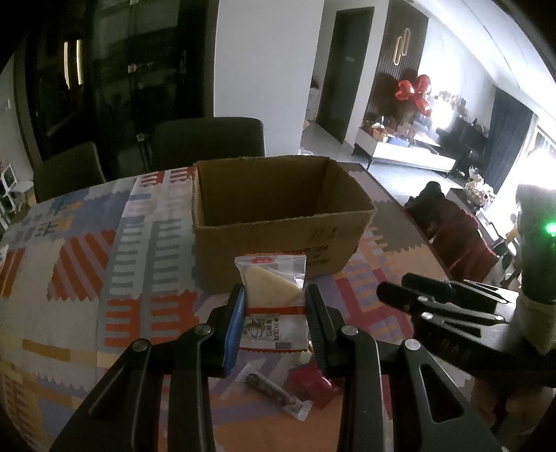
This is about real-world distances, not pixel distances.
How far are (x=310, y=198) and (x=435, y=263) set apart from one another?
1.159ft

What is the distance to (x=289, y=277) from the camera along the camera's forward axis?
119 mm

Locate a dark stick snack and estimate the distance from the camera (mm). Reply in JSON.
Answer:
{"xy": [275, 389], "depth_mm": 220}

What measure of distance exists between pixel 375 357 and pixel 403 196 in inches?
92.45

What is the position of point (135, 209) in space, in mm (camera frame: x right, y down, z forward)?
(-332, -63, 426)

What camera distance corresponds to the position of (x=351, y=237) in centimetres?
29.2

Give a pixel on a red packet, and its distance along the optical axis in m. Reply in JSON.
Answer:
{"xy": [309, 382], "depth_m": 0.218}

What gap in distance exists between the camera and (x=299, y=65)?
3.222 ft

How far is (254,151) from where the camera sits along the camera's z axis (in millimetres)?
630

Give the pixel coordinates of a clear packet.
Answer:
(275, 313)

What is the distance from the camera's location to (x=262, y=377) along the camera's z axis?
0.768 ft

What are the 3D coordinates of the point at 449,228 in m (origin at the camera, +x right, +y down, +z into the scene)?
(0.544, -0.026, 0.506)

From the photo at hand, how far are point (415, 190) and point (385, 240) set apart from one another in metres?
2.21

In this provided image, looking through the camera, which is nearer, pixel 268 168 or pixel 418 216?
pixel 268 168

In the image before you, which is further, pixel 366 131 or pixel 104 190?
pixel 366 131

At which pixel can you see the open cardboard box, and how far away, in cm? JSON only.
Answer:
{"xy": [278, 240], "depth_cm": 25.4}

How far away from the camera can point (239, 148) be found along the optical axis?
61.9 cm

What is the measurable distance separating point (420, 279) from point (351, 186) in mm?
194

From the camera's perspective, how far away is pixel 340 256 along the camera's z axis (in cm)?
32.3

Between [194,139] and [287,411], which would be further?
[194,139]

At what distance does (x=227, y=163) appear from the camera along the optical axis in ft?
1.02
